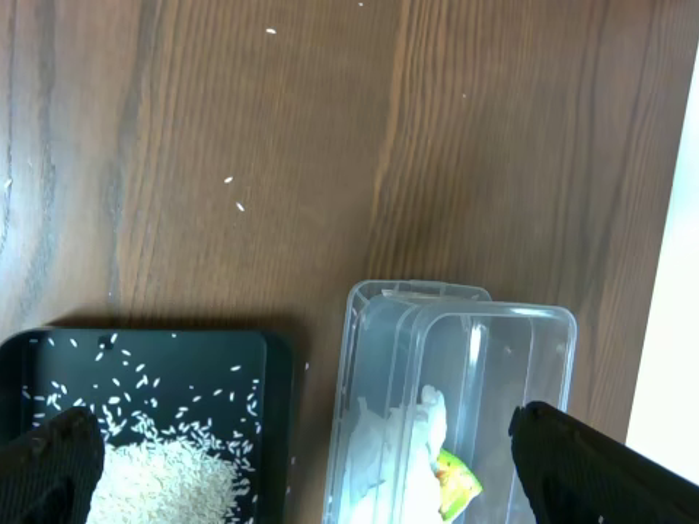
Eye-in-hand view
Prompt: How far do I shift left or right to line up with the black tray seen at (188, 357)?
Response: 8.4 centimetres to the left

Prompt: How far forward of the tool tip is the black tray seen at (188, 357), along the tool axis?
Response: around 21.1 centimetres

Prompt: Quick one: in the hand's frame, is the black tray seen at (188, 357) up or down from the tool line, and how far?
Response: 14.3 centimetres down

